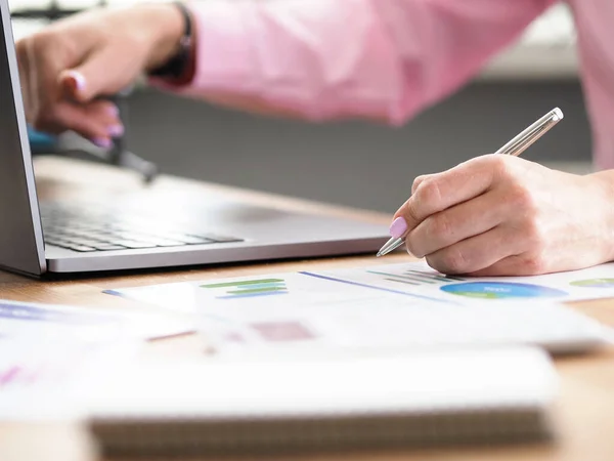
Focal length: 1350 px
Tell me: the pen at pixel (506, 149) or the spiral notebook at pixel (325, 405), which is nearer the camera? spiral notebook
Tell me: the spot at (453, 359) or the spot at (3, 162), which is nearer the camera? spot at (453, 359)
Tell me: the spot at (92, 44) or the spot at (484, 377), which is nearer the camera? spot at (484, 377)
